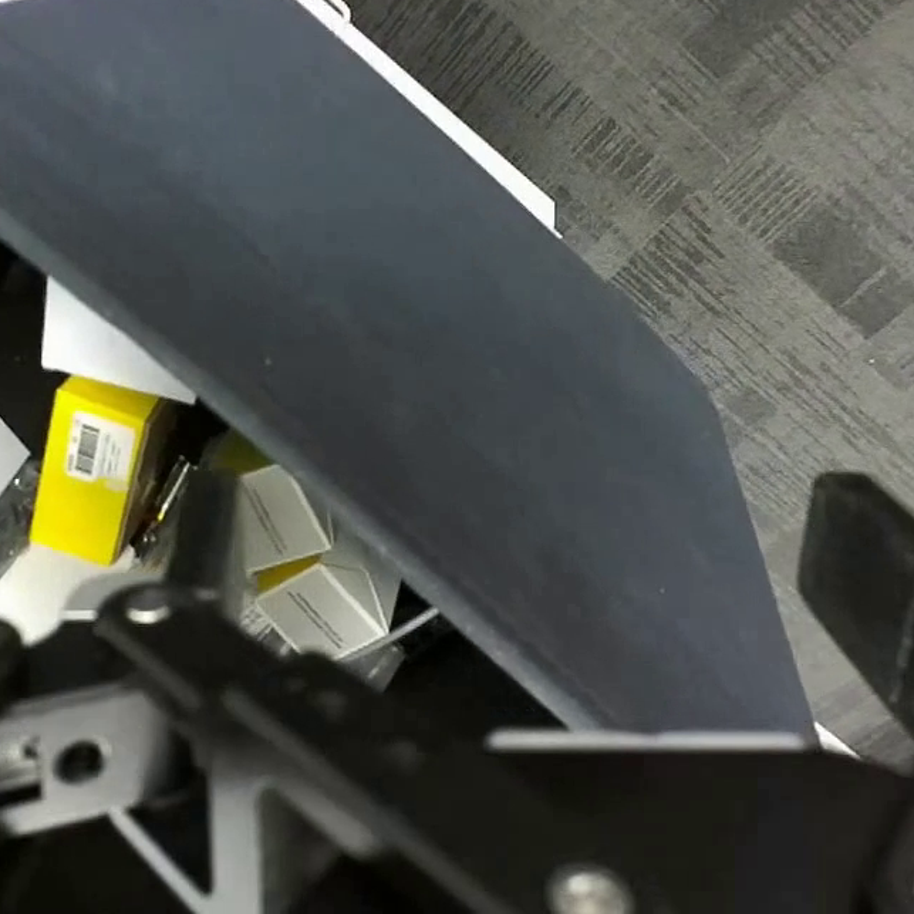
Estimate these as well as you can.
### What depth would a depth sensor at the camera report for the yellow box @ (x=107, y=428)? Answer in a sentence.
It's about 50.9 cm away.

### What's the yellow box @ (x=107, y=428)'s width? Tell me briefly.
Something like 5.5 cm.

